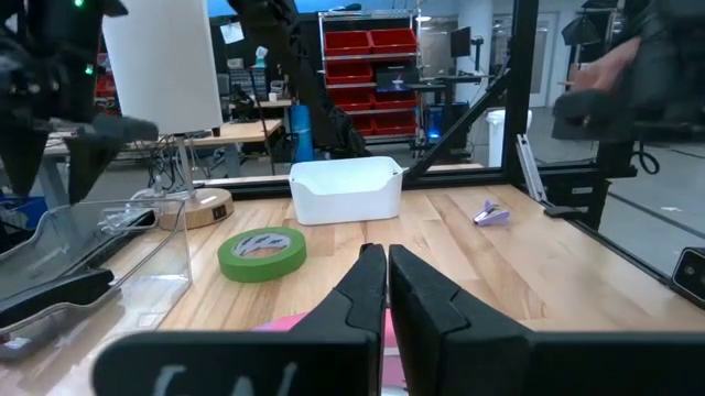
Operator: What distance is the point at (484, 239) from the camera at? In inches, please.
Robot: Roughly 21.1 inches.
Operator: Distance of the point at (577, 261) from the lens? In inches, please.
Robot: The point at (577, 261) sits about 18.3 inches away.
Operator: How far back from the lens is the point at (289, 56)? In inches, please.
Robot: It's 22.6 inches away.
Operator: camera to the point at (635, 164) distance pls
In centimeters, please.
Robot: It's 78.8 centimeters away.
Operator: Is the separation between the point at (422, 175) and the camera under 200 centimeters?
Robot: Yes
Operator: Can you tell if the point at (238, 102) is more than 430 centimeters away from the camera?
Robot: No
